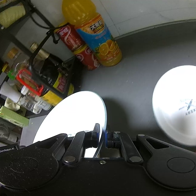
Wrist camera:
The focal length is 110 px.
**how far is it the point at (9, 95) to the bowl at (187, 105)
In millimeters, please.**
564 millimeters

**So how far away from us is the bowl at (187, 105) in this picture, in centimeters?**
16.9 centimeters

